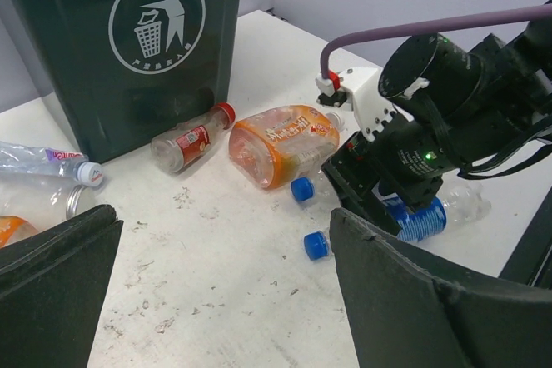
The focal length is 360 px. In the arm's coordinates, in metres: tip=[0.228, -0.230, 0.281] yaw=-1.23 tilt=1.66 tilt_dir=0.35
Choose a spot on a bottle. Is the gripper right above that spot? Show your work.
Bottle: at (181, 143)
Going straight down, the gripper lands: below the picture
Gap right in the picture ≈ -0.062 m
Gap up in the picture ≈ 0.274 m
Picture right, in the arm's axes = (cos(yaw), sin(yaw)) = (cos(-1.23), sin(-1.23)) = (0.334, -0.942)
Picture up, in the arm's axes = (-sin(yaw), cos(yaw)) = (0.942, 0.334)
Move = gap right * picture right + gap up * picture up = -0.062 * (0.334, -0.942) + 0.274 * (0.942, 0.334) = (0.237, 0.150) m
Goal = tip + move = (0.228, -0.230) + (0.237, 0.150) = (0.465, -0.080) m
Length of the move = sqrt(0.237^2 + 0.150^2) = 0.280 m
Lined up (within 0.02 m)? 0.280 >= 0.02, so no
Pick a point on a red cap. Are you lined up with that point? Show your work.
Red cap: at (222, 106)
Going straight down, the gripper lands: below the picture
Gap right in the picture ≈ -0.009 m
Gap up in the picture ≈ 0.383 m
Picture right, in the arm's axes = (cos(yaw), sin(yaw)) = (cos(-1.23), sin(-1.23)) = (0.334, -0.942)
Picture up, in the arm's axes = (-sin(yaw), cos(yaw)) = (0.942, 0.334)
Move = gap right * picture right + gap up * picture up = -0.009 * (0.334, -0.942) + 0.383 * (0.942, 0.334) = (0.358, 0.136) m
Goal = tip + move = (0.228, -0.230) + (0.358, 0.136) = (0.586, -0.094) m
Length of the move = sqrt(0.358^2 + 0.136^2) = 0.383 m
Lined up (within 0.02 m)? 0.383 >= 0.02, so no
